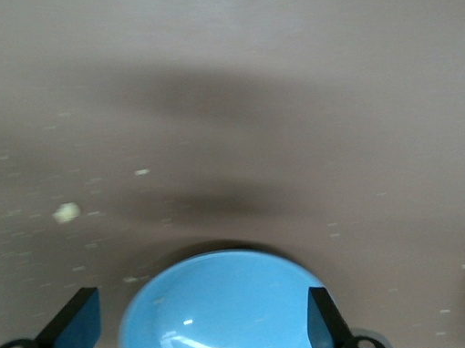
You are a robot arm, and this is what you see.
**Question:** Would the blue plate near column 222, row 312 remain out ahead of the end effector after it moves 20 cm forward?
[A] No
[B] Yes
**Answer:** [A] No

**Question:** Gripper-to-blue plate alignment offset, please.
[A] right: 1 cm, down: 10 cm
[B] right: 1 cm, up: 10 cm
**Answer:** [A] right: 1 cm, down: 10 cm

